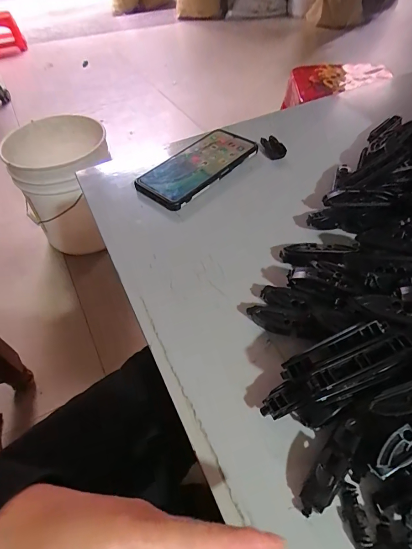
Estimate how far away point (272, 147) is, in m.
0.470
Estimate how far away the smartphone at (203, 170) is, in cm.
45.3
